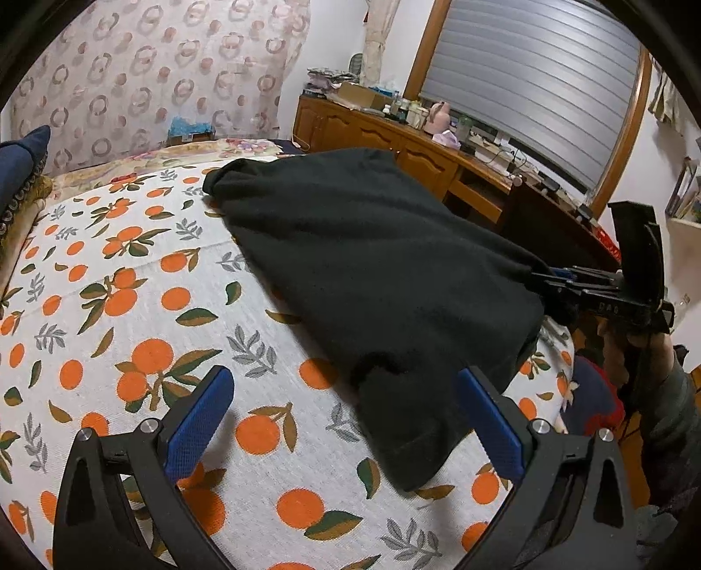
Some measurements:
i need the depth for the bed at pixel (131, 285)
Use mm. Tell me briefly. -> Depth: 147 millimeters.
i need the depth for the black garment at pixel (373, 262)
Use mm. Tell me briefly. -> Depth: 162 millimeters.
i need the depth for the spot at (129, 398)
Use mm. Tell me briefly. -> Depth: 101 millimeters.
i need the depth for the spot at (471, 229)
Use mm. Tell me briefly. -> Depth: 204 millimeters.
